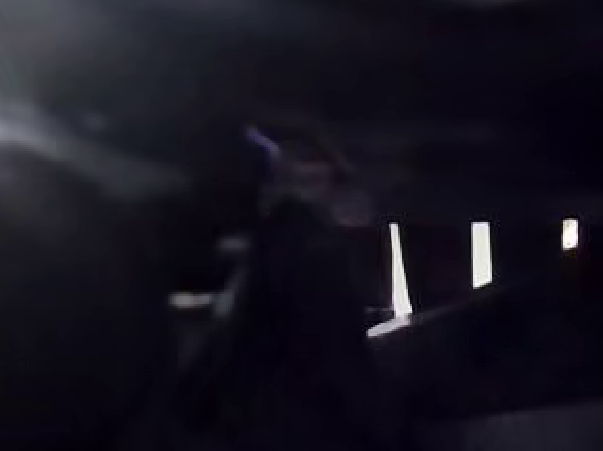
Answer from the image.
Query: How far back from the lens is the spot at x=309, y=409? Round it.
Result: Roughly 6 cm
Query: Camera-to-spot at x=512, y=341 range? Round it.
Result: Roughly 7 cm
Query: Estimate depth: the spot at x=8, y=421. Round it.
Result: Roughly 5 cm
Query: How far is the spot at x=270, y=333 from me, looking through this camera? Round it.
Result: Roughly 6 cm
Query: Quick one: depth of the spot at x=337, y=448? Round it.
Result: Roughly 7 cm
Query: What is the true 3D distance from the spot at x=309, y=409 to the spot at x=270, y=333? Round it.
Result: Roughly 1 cm
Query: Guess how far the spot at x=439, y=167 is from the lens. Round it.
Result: Roughly 6 cm
